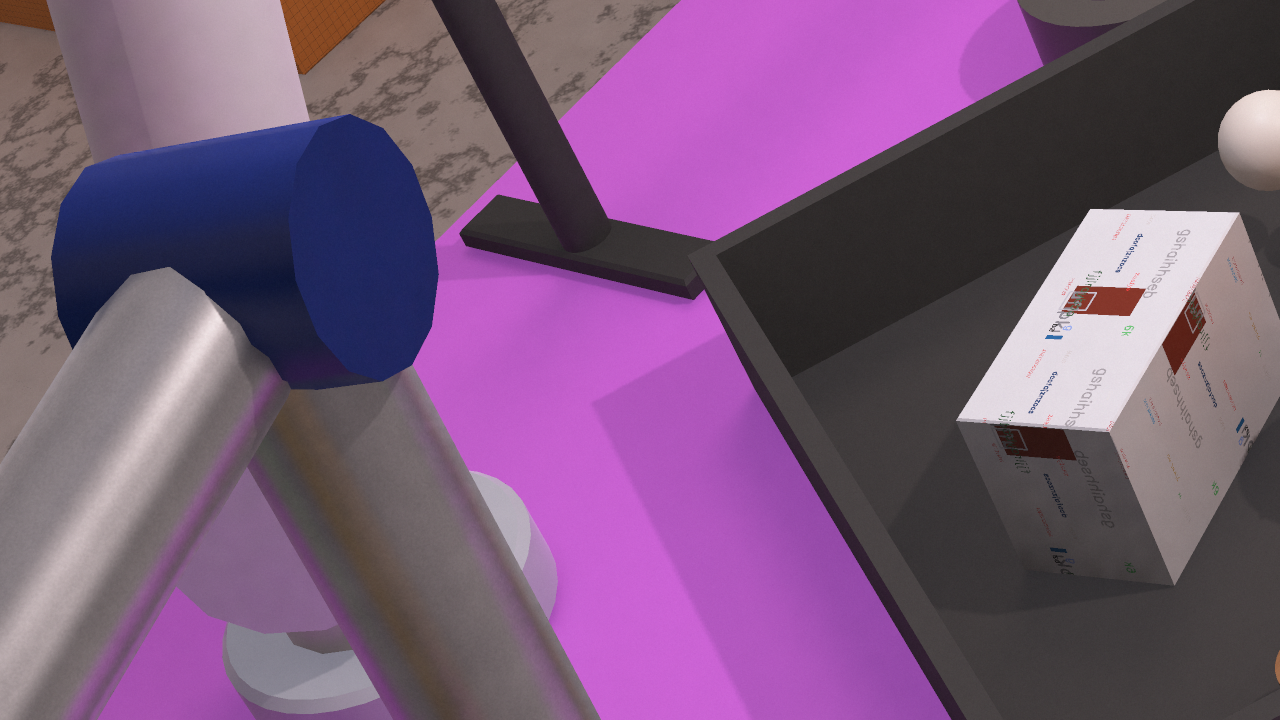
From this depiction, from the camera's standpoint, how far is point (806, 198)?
1.324 m

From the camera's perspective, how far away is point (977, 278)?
4.459 feet

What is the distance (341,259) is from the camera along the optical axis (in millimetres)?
733

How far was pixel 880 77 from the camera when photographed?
151.9cm

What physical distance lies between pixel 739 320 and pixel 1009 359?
14.0cm

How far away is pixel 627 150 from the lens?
5.123 ft

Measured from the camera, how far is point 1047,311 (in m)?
1.188

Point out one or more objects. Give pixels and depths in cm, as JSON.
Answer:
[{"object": "box", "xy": [1137, 365], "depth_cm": 114.3}]

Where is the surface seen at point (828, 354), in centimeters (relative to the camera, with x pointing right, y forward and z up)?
(8.0, 135.8, 0.2)

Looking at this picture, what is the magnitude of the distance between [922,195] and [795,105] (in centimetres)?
21.1

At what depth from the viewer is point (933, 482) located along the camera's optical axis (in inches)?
49.86

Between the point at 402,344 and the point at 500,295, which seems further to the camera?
the point at 500,295

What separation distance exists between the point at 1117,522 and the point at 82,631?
54.5 cm

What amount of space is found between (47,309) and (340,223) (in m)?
2.933

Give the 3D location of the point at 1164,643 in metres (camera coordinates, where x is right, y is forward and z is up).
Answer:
(0.188, 1.145, -0.101)

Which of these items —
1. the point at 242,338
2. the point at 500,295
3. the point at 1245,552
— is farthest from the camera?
the point at 500,295

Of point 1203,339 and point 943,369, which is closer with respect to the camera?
point 1203,339

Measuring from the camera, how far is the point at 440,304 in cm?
152.3
